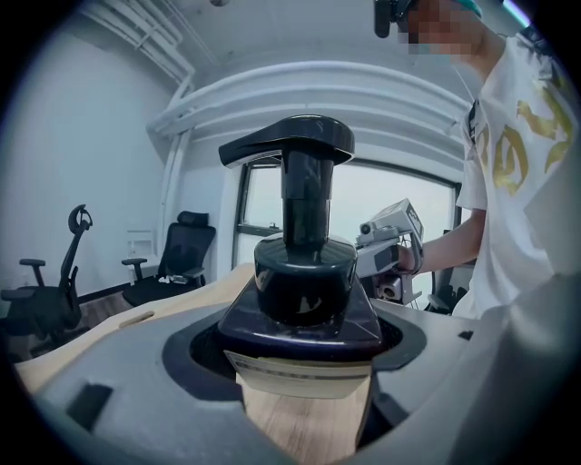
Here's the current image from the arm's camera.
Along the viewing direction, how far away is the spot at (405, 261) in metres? 0.17 m
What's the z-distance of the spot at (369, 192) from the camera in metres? 1.27 m
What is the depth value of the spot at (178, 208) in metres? 1.38 m
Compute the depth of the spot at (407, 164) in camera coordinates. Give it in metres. 1.08 m
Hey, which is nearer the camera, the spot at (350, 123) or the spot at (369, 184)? the spot at (350, 123)
